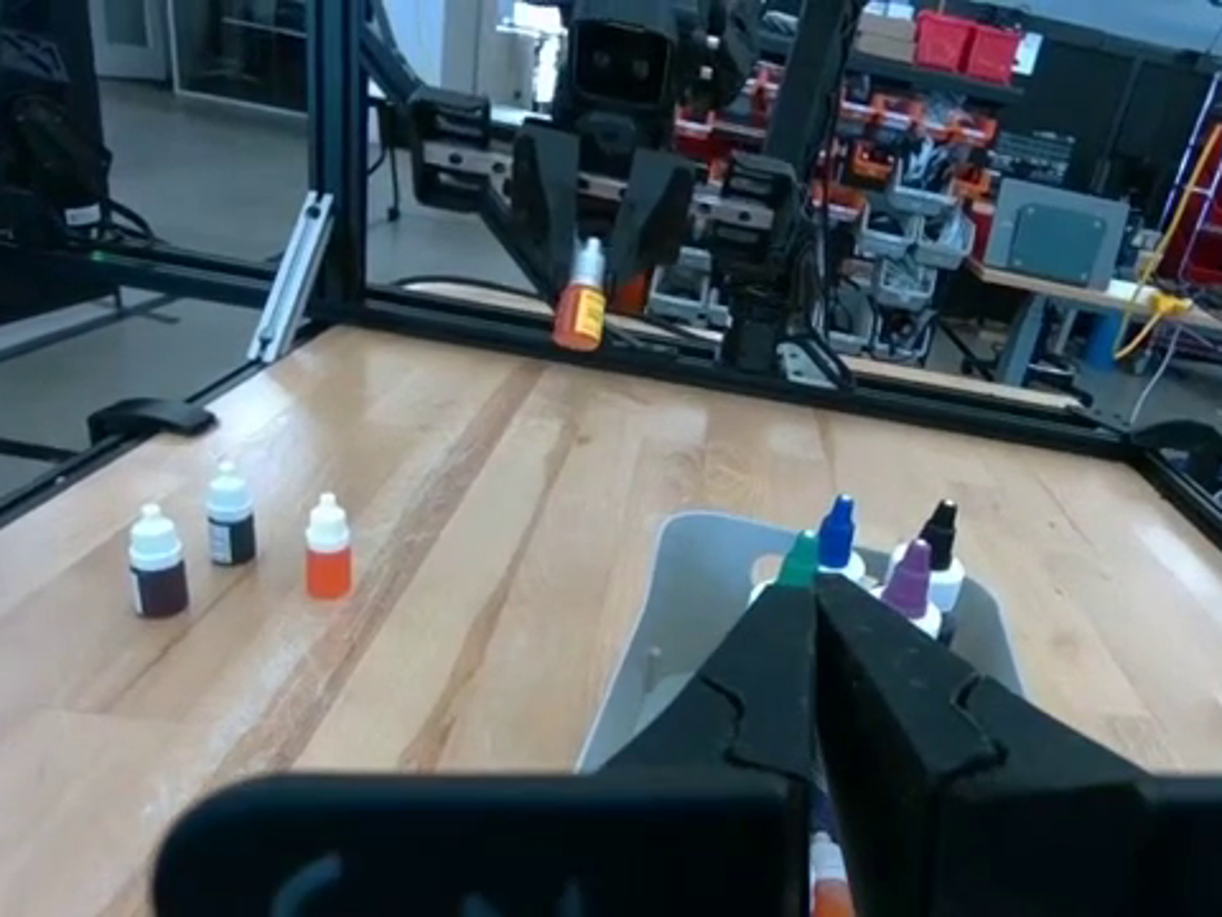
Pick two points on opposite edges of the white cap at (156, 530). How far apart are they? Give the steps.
Physical size ≈ 2.6 cm
Endpoints: (156, 505), (156, 569)
Size in pixels = 569 - 505 = 64 px
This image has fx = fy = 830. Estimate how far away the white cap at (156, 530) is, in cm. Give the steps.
Depth = focal length * physical size / size in pixels = 830 * 2.6 / 64 = 33.7 cm
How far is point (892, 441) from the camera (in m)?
0.69
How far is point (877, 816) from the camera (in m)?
0.07
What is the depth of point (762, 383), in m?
0.72
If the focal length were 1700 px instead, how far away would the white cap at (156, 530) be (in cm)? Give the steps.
Depth = focal length * physical size / size in pixels = 1700 * 2.6 / 64 = 69.1 cm
